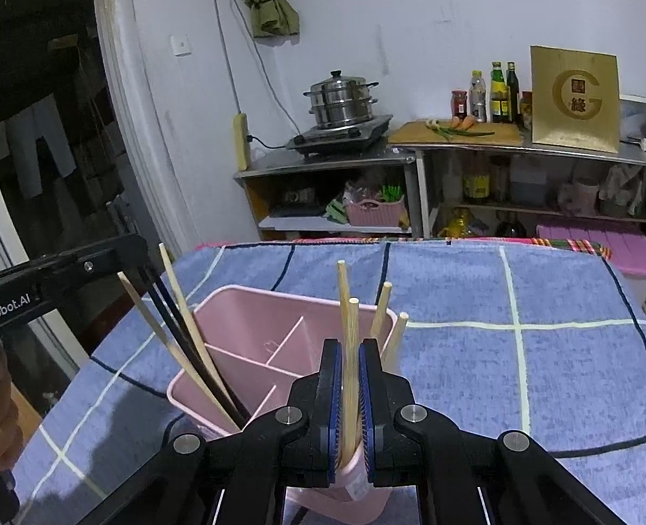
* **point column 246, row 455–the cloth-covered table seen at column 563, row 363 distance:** 31.9 cm
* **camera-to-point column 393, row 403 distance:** 8.4 cm
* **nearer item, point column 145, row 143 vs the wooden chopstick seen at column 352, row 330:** the wooden chopstick seen at column 352, row 330
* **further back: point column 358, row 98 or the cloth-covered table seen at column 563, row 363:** point column 358, row 98
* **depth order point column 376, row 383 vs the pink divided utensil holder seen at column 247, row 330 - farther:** the pink divided utensil holder seen at column 247, row 330
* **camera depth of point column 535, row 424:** 21.1 cm
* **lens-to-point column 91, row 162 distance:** 250.9 cm
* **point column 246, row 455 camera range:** 6.3 cm
